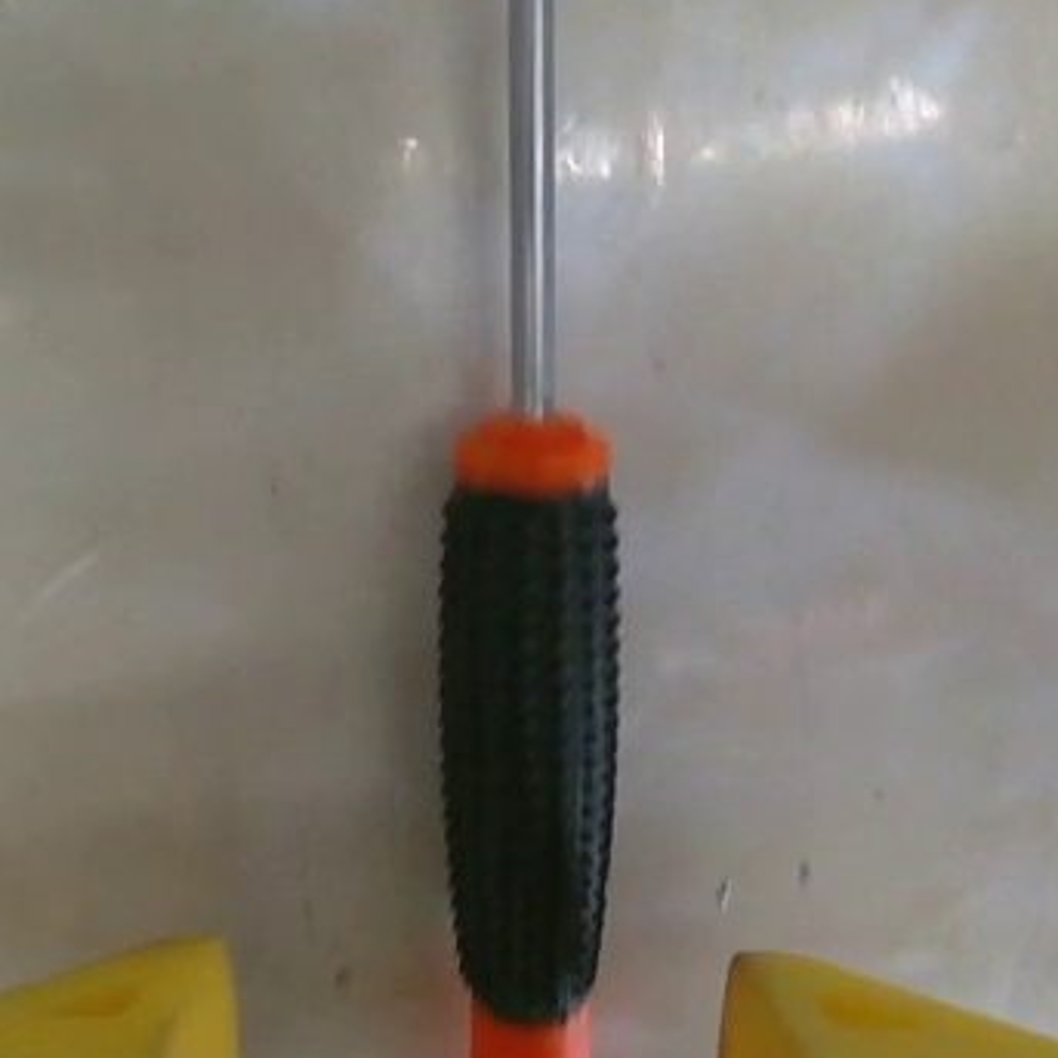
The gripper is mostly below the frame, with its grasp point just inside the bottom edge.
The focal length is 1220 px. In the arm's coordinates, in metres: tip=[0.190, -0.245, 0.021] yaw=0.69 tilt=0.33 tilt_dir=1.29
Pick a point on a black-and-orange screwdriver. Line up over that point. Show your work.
Black-and-orange screwdriver: at (532, 707)
Where the gripper would land: (483, 1008)
Gap right in the picture ≈ 0.003 m
Gap up in the picture ≈ 0.025 m
Picture right, in the arm's axes = (cos(yaw), sin(yaw)) = (cos(0.69), sin(0.69)) = (0.771, 0.637)
Picture up, in the arm's axes = (-sin(yaw), cos(yaw)) = (-0.637, 0.771)
Move = gap right · picture right + gap up · picture up = 0.003 · (0.771, 0.637) + 0.025 · (-0.637, 0.771) = (-0.014, 0.021) m
New position = tip + move = (0.190, -0.245) + (-0.014, 0.021) = (0.176, -0.224) m
Distance to move = √((-0.014)² + 0.021²) = 0.025 m
Already lined up (within 0.02 m)? 0.025 ≥ 0.02, so no
